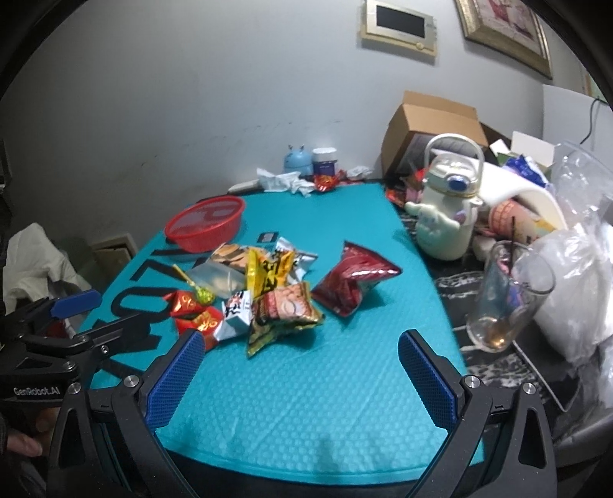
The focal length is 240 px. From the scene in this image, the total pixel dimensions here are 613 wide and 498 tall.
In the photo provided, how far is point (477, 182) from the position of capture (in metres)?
0.257

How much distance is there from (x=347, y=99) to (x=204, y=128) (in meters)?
0.448

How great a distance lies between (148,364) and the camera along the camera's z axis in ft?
0.791

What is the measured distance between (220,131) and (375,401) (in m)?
0.765

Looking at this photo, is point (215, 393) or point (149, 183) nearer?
point (215, 393)

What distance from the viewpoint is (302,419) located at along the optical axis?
7.25 inches

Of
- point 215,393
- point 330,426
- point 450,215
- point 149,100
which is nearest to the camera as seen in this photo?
point 330,426

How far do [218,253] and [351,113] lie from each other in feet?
1.786

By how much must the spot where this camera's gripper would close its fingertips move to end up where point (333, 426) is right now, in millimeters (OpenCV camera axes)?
(28, 113, 45)

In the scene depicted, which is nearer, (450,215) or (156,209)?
(450,215)

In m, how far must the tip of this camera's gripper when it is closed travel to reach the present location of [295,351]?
0.135

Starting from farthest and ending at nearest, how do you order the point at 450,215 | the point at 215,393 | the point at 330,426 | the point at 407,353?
the point at 450,215 → the point at 215,393 → the point at 330,426 → the point at 407,353

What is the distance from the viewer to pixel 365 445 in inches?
6.07

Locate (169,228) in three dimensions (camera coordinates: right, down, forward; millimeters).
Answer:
(-278, -68, 436)

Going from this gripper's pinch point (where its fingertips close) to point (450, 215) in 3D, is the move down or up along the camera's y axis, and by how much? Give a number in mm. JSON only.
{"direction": "up", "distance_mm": 101}

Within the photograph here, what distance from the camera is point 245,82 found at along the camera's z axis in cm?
53.1

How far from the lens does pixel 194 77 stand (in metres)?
0.507

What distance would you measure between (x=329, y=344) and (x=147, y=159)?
0.863 metres

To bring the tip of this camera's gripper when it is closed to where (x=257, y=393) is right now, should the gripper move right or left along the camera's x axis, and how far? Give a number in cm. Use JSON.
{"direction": "left", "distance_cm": 4.6}

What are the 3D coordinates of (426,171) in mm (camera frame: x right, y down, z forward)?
(189, -136, 301)

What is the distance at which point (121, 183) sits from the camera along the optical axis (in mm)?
719

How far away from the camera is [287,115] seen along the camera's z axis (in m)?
0.595

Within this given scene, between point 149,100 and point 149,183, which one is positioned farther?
point 149,183

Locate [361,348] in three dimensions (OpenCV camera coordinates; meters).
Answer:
(0.065, 0.095, 0.240)

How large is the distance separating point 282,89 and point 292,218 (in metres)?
0.408

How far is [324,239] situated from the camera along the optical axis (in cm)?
42.1

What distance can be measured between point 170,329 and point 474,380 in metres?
0.344
